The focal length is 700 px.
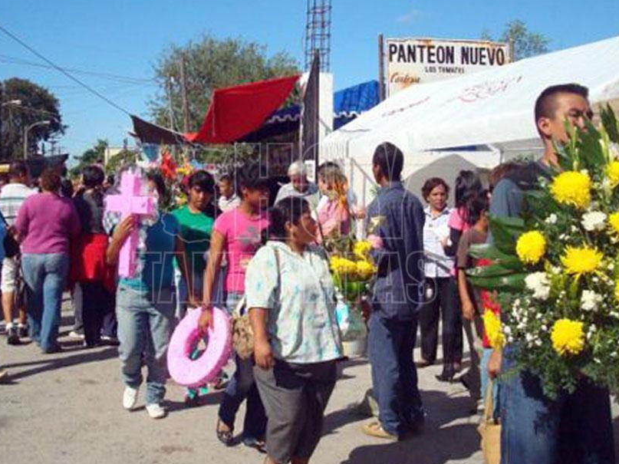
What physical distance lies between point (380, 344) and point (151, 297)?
1.81 metres

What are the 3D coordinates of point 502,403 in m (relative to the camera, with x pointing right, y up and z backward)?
(0.78, -0.70, -2.86)

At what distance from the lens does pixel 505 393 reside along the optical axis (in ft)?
9.27

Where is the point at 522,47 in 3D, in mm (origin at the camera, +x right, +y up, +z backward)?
(13763, 11931, -45538)

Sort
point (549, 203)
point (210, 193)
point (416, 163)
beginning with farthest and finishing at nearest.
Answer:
point (416, 163)
point (210, 193)
point (549, 203)

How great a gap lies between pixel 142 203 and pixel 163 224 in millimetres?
390

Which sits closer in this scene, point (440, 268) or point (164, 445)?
point (164, 445)

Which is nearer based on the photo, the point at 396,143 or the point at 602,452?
the point at 602,452

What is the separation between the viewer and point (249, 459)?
187 inches

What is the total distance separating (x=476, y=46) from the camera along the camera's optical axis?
1881 cm

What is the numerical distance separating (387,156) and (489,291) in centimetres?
244

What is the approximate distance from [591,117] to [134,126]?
15.2m

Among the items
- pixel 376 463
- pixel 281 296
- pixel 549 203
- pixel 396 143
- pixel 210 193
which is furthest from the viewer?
pixel 396 143

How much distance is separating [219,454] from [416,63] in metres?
14.9

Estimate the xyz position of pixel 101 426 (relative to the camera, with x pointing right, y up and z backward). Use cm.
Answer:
(-160, -150, -538)

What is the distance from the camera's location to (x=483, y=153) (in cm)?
1323

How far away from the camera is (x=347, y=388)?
6476mm

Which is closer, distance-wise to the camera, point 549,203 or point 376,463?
point 549,203

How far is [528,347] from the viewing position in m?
2.45

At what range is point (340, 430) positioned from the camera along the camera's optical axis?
17.6ft

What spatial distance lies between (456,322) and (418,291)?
188 centimetres

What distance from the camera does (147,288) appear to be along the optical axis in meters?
5.42

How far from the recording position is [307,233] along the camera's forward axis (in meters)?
3.86
